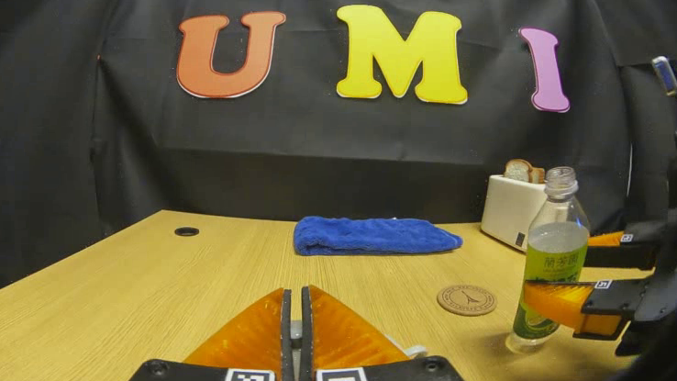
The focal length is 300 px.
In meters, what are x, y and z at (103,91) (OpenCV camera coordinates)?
(-0.662, -0.316, 0.589)

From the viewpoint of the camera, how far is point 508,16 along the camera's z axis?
2.019 ft

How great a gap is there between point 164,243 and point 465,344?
0.513 meters

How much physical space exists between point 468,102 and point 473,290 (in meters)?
0.510

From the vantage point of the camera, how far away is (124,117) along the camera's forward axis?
2.070 feet

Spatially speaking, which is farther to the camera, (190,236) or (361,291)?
(190,236)

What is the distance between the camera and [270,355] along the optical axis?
89 mm

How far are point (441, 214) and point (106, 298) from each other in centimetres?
70.8

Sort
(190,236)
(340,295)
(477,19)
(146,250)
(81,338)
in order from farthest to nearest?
(477,19) > (190,236) > (146,250) > (340,295) > (81,338)

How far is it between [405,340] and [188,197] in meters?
0.623

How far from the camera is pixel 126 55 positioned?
585 mm

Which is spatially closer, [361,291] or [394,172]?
[361,291]

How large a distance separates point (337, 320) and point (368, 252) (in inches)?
16.24

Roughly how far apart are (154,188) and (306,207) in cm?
42.5

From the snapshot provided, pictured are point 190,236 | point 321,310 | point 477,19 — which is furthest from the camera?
point 477,19

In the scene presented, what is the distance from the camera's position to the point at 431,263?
480mm

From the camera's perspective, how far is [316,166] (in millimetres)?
659

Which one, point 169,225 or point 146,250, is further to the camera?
point 169,225

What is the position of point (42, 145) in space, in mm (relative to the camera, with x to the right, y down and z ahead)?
(-742, -114, 446)

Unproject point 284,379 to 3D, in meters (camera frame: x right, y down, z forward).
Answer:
(-0.014, 0.069, 0.074)

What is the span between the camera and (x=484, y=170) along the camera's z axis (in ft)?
2.239

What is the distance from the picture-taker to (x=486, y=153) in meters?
0.674

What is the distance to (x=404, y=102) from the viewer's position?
650mm
